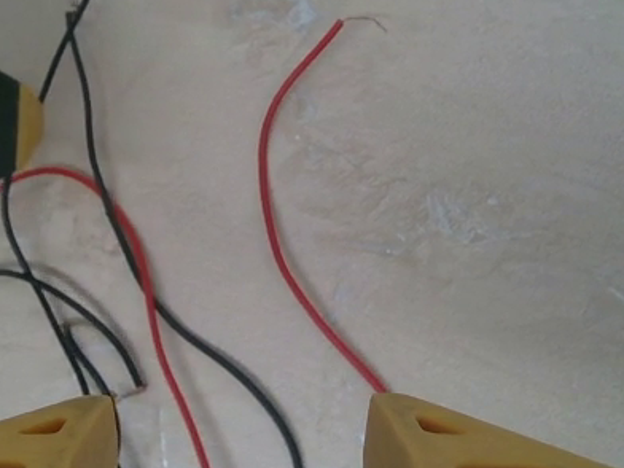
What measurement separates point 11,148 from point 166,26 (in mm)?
98

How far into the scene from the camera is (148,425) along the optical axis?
0.823 ft

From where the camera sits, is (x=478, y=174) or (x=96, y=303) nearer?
(x=478, y=174)

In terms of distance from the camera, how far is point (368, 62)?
10.09 inches

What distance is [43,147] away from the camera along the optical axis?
0.958 ft

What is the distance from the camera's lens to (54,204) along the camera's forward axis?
28.4cm

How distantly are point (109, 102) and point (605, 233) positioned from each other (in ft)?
0.700

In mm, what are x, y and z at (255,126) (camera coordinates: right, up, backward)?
(-24, 46, -264)

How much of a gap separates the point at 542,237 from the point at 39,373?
21.3 centimetres

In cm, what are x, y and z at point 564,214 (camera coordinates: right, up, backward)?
(8.6, 0.7, -22.7)

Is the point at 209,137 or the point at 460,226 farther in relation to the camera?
the point at 209,137

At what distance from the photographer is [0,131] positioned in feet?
0.731

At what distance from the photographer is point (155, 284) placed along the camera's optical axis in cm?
26.2

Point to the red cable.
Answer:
(263, 161)

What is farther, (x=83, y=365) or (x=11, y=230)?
(x=11, y=230)

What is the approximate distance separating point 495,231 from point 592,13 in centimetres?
8.8

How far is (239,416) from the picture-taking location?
24.2 cm

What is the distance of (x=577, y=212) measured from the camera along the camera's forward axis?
0.226 meters
